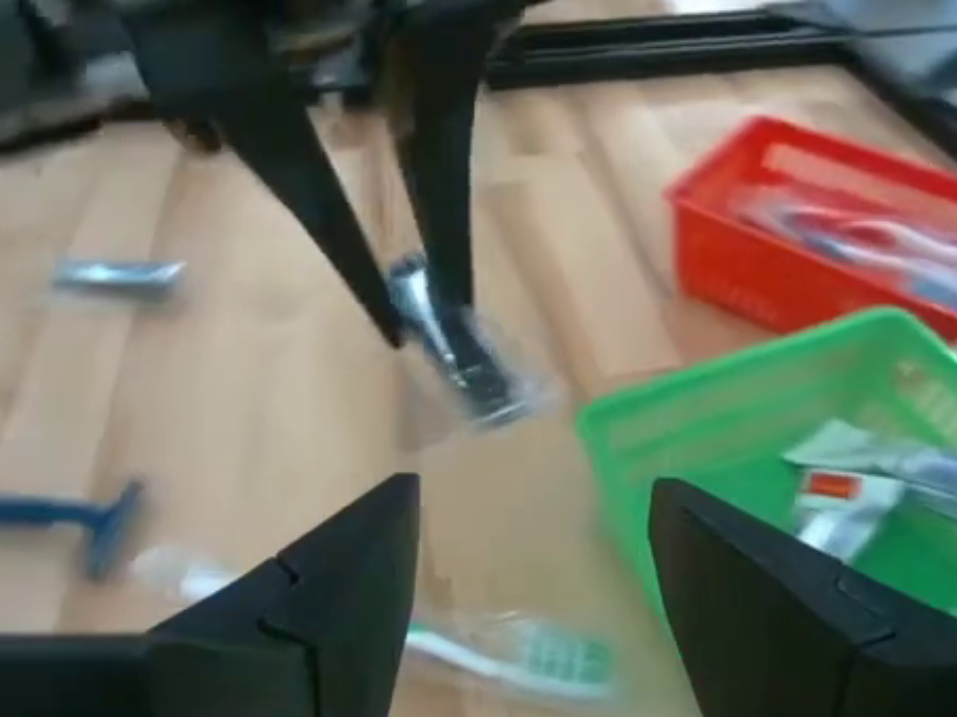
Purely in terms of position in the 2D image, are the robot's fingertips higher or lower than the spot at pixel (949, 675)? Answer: higher
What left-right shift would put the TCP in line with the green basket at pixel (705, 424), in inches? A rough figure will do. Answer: right by 3
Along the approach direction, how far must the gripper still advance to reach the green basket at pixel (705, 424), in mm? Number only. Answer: 150
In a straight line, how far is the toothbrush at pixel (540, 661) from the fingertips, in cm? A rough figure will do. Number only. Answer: 14
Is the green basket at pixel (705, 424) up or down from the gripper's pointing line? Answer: down
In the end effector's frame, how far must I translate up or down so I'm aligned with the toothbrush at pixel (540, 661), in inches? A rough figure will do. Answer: down by 4
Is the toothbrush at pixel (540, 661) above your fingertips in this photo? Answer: no
